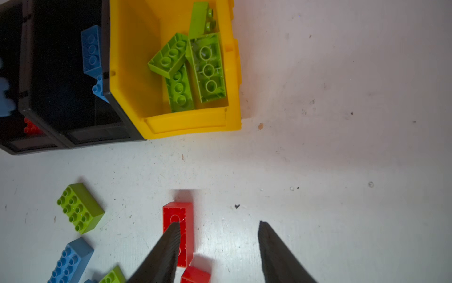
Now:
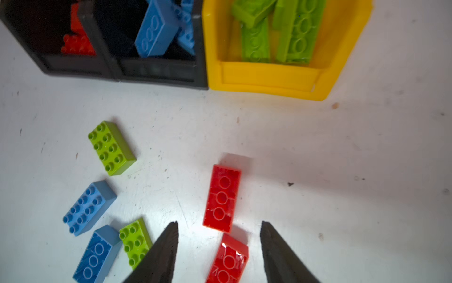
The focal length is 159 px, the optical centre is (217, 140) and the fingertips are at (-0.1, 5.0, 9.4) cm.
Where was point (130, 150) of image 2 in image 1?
[97, 204]
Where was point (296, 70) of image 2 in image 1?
[207, 112]
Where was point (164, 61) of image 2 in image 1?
[103, 126]
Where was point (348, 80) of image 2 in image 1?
[267, 100]
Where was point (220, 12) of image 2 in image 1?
[129, 82]
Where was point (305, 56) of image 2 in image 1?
[221, 91]
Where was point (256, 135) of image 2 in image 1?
[200, 168]
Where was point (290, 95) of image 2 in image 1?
[212, 131]
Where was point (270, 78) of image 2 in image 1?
[189, 122]
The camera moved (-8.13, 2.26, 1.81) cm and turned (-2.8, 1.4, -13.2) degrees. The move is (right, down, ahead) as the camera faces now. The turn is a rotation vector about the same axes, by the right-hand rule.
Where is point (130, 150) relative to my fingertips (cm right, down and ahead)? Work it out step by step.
In image 1: (97, 204)
Lens distortion: small
Corrected for the turn = (97, 204) rotated by (2.8, -1.4, 13.2) degrees = (82, 167)
Disparity in x = 82 - 130 = -48 px
Pixels from centre = 82 - 217 = -135 px
Depth = (focal length * move right - pixels from centre * move ahead) / disparity = (159 * (-8.13) - (-135) * 1.81) / (-48) = (-1292.67 - (-244.35)) / (-48) = -1048.32 / (-48) = 21.8 cm
Right of the camera ≈ -11.9 cm
Down from the camera ≈ 1.2 cm
From the fingertips = (right, down, depth) - fingertips = (-11.9, 1.2, 21.8) - (-0.1, 5.0, 9.4) = (-11.8, -3.8, 12.4) cm
Between the fingers? no
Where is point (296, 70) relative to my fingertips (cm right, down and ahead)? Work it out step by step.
In image 1: (207, 112)
Lens distortion: small
Corrected for the turn = (207, 112) rotated by (2.8, -1.4, 13.2) degrees = (211, 102)
Disparity in x = 211 - 296 = -85 px
Pixels from centre = 211 - 217 = -6 px
Depth = (focal length * move right - pixels from centre * move ahead) / disparity = (159 * (-8.13) - (-6) * 1.81) / (-85) = (-1292.67 - (-10.86)) / (-85) = -1281.81 / (-85) = 15.1 cm
Right of the camera ≈ 7.6 cm
Down from the camera ≈ -6.2 cm
From the fingertips = (right, down, depth) - fingertips = (7.6, -6.2, 15.1) - (-0.1, 5.0, 9.4) = (7.7, -11.2, 5.7) cm
Between the fingers? no
